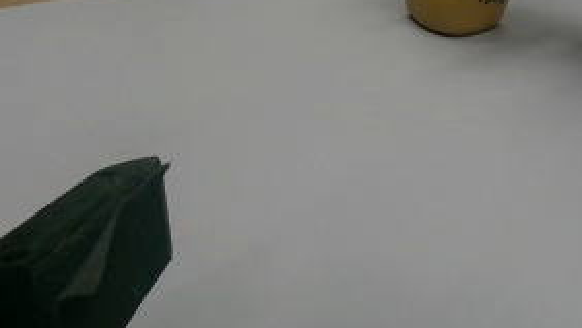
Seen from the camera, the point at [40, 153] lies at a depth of twenty-three centimetres.
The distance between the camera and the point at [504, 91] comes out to twenty-nine centimetres.
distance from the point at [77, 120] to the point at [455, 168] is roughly twenty centimetres
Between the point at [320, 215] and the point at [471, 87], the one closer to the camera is the point at [320, 215].
